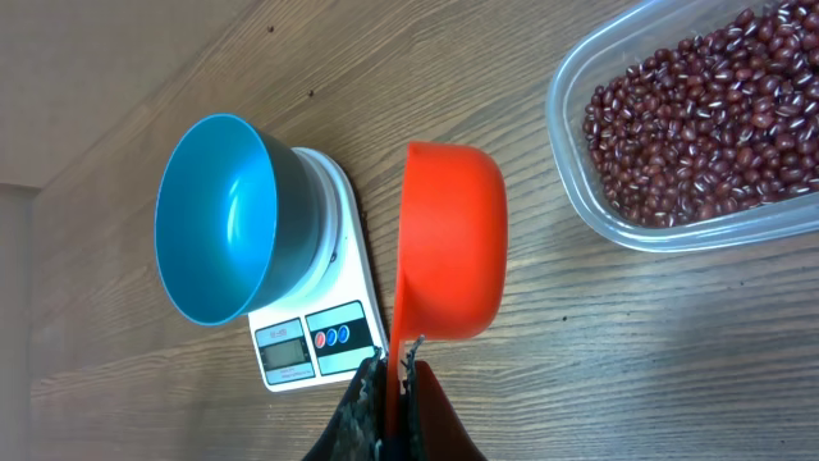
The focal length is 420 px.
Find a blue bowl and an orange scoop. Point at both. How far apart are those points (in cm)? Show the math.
Blue bowl: at (237, 200), depth ≈ 40.3 cm
Orange scoop: at (453, 287), depth ≈ 9.0 cm
Difference in the image plane ≈ 17.9 cm
Depth difference = 40.3 − 9.0 = 31.3 cm
Straight-line distance = √(difference in the image plane² + depth difference²) = √(17.9² + 31.3²) = 36.1 cm
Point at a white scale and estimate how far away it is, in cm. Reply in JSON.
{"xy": [316, 332], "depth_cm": 36.7}
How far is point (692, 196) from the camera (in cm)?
20.3
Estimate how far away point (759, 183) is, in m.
0.19
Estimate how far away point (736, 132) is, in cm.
19.5
